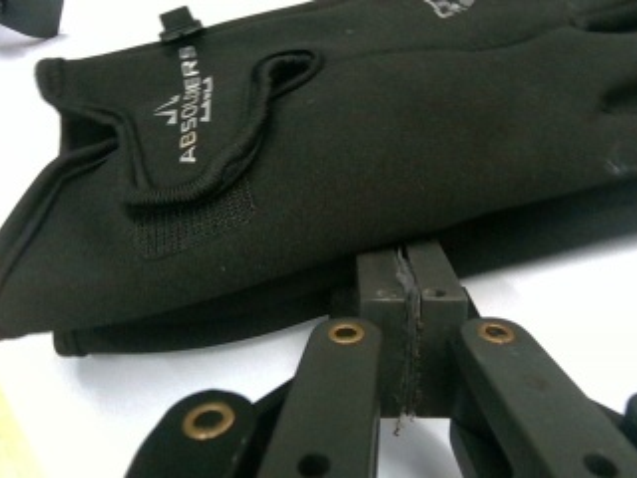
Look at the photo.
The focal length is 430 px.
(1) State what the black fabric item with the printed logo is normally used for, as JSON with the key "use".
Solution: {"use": "covering and protecting the hands"}
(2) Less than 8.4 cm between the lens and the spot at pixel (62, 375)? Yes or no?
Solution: no
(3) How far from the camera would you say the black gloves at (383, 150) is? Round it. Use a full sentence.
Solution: The distance between the camera and the black gloves at (383, 150) comes out to 9 cm.
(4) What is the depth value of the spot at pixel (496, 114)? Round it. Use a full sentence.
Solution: The estimated depth of the spot at pixel (496, 114) from the camera is 10 cm.
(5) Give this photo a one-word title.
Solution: Handwear
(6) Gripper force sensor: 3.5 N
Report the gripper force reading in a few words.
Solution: It reads 3.5 N.
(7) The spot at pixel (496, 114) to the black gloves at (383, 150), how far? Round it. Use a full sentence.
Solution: Taking depth into account, the spot at pixel (496, 114) and the black gloves at (383, 150) are 3 cm apart.
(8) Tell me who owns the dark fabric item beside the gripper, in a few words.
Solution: Can't tell from the photo.
